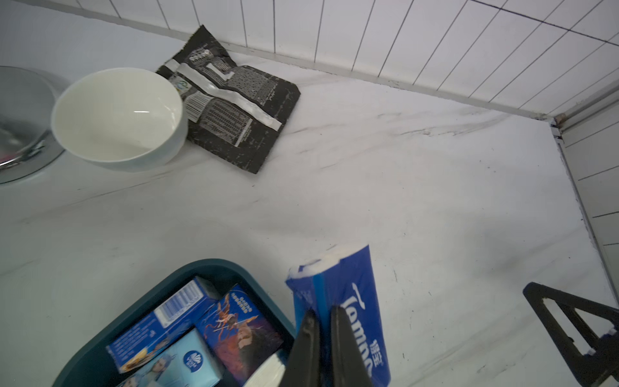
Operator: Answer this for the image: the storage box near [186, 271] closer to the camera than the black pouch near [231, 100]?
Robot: yes
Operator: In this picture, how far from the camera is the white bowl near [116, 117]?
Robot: roughly 10.5 inches
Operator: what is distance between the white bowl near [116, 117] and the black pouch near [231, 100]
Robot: roughly 5.4 inches
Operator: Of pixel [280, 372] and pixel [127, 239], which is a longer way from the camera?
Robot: pixel [127, 239]
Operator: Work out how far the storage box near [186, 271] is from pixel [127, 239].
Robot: roughly 4.5 inches
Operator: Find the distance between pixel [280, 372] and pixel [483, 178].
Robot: roughly 16.0 inches
